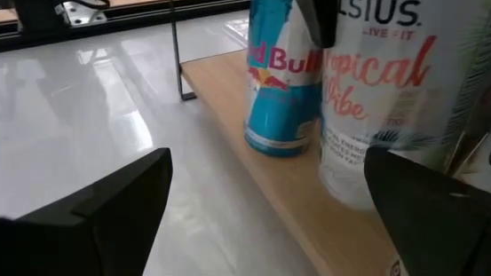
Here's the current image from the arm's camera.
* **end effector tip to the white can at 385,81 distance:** 0.050 metres
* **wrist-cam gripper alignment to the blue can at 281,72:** right: 0.011 metres, up: 0.022 metres
